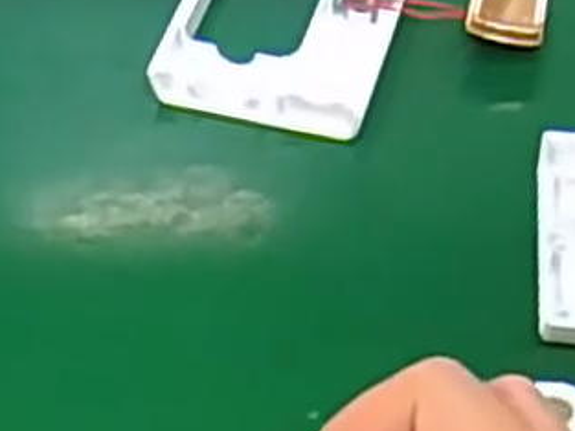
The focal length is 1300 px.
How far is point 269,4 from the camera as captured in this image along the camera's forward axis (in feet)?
1.374

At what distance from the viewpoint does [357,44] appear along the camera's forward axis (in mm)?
405

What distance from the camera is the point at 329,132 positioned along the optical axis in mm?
389

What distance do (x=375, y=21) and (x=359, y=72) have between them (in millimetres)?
24

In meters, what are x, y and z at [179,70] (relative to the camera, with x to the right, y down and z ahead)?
(-0.033, -0.045, 0.399)

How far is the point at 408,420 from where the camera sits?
0.905ft

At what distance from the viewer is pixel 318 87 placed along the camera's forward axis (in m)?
0.392

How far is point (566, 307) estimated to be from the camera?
1.111 ft

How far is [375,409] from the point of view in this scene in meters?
0.282

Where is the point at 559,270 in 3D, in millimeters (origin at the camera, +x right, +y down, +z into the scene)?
(72, 15, 349)

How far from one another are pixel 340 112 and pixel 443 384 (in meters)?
0.130

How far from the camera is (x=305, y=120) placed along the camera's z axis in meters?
0.390

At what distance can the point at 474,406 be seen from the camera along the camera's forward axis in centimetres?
26.9

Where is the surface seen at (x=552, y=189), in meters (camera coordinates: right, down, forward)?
(0.075, -0.007, 0.370)
